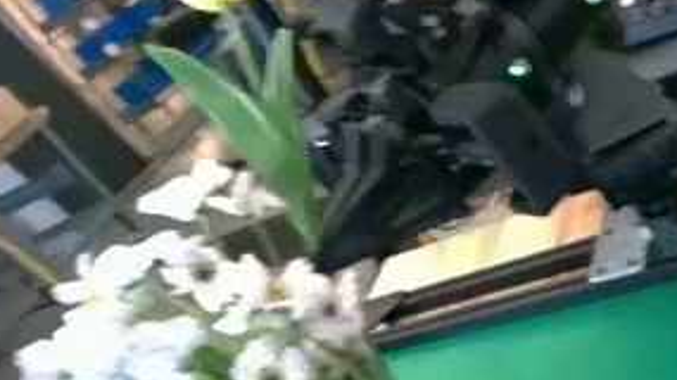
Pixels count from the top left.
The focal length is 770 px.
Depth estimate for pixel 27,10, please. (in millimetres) approximately 5823 mm
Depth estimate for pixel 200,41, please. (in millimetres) approximately 4808 mm
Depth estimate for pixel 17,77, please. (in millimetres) approximately 5425 mm
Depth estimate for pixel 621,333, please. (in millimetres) approximately 612 mm
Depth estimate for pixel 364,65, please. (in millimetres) approximately 400 mm
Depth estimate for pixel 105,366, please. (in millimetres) approximately 328 mm
